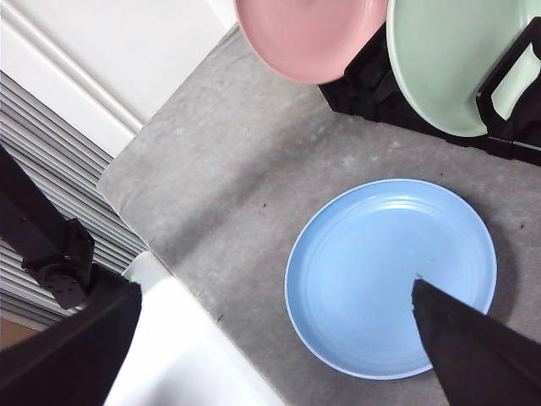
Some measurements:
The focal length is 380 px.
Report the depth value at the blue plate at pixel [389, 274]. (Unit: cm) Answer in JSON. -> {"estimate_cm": 37.1}
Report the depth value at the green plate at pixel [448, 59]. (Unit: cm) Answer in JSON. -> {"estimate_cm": 36.9}
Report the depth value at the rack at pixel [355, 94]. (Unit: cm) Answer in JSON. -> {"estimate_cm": 49.5}
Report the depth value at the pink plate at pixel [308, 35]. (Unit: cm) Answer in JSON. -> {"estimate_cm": 49.1}
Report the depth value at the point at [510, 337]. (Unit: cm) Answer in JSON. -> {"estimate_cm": 8.5}
